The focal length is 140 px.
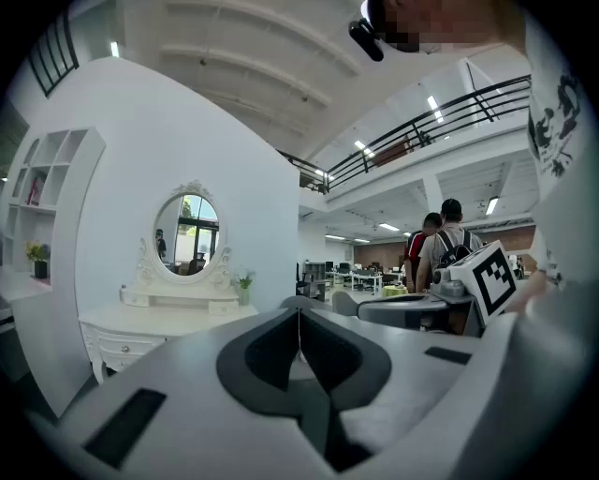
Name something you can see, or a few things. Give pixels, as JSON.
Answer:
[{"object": "table", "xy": [140, 328]}]

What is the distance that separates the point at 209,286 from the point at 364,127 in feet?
18.185

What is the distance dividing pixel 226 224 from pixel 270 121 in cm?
535.1

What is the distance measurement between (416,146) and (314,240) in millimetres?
4043

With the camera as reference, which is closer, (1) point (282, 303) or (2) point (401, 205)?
(1) point (282, 303)

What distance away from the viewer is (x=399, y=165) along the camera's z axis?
2105 millimetres

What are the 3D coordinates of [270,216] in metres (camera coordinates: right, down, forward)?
(-0.252, -0.210, 1.205)

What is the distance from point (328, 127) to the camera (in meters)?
3.797

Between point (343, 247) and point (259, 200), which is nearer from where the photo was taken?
point (259, 200)

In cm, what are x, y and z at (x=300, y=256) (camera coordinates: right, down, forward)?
(3.0, 55.2, 480.0)

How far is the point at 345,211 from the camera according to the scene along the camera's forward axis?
13.182 feet

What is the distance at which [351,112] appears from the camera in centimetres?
302.7

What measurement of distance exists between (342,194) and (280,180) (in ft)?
8.865

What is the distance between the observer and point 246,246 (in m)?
1.055

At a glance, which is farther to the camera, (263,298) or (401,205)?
(401,205)

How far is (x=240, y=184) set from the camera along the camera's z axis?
3.481 ft

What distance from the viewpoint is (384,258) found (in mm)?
5644

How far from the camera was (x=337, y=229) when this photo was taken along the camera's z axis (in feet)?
17.316
